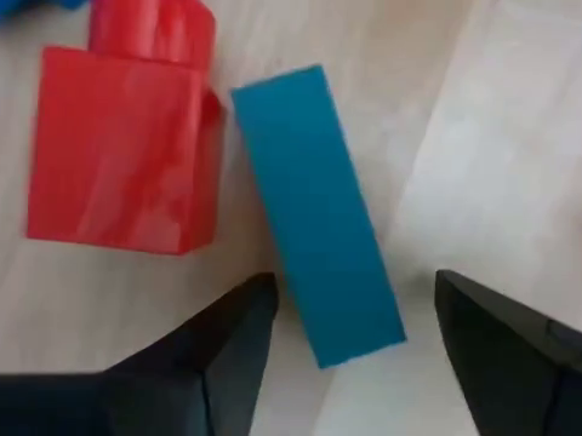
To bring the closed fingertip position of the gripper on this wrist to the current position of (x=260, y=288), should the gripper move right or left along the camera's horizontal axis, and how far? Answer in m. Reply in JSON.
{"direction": "left", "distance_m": 0.023}

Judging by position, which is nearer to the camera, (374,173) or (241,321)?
(241,321)

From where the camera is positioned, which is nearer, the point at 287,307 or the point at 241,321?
the point at 241,321

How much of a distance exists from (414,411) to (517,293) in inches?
1.81

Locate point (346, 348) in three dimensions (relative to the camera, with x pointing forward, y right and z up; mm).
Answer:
(94, 13, -31)

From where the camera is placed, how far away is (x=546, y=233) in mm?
112

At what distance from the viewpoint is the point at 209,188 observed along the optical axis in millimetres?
95

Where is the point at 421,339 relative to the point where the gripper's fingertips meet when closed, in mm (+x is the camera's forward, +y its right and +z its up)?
(3, 21, -16)

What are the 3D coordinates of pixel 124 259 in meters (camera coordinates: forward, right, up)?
(0.108, -0.045, -0.011)

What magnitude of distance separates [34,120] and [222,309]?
0.074m

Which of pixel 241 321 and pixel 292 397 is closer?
pixel 241 321

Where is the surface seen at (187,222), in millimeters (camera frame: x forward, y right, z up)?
(81, -21, -1)

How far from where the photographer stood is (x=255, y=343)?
0.086 metres

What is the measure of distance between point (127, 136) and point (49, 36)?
5.3 centimetres

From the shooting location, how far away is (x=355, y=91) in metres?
0.109

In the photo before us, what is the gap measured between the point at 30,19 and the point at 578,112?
15.4cm

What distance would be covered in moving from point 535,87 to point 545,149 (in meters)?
0.018

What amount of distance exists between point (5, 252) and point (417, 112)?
4.65 inches

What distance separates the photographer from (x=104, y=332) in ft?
0.357

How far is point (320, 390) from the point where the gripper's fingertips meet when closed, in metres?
0.031

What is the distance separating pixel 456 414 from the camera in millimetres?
113

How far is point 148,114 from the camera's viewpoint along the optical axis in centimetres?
7.8

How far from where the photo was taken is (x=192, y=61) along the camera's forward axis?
8.3cm

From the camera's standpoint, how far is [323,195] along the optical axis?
0.092 meters

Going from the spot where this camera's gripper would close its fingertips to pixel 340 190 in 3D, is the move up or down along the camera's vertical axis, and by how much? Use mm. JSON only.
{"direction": "up", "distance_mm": 25}
